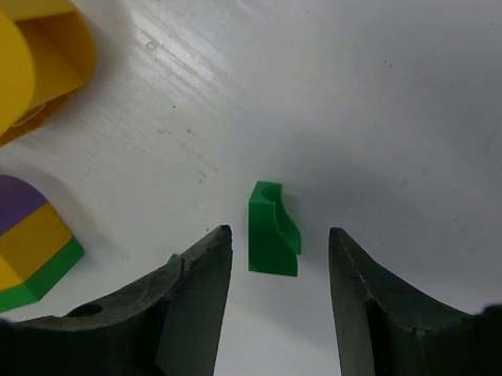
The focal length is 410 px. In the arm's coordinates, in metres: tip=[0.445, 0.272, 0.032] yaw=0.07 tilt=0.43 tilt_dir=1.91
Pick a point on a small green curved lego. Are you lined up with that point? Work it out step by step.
Small green curved lego: at (272, 229)
Spot straight below the gripper: (278, 236)
Gap right in the picture: about -0.002 m
Gap up in the picture: about 0.004 m
Picture right, in the arm's axes = (cos(yaw), sin(yaw)) = (cos(0.07), sin(0.07)) = (0.998, 0.070)
Picture up, in the arm's axes = (-sin(yaw), cos(yaw)) = (-0.070, 0.998)
Move = gap right * picture right + gap up * picture up = -0.002 * (0.998, 0.070) + 0.004 * (-0.070, 0.998) = (-0.002, 0.004) m
Goal = tip + move = (0.445, 0.272) + (-0.002, 0.004) = (0.443, 0.276) m
Length of the move = sqrt((-0.002)^2 + 0.004^2) = 0.004 m
Lined up (within 0.02 m)? 0.004 < 0.02, so yes
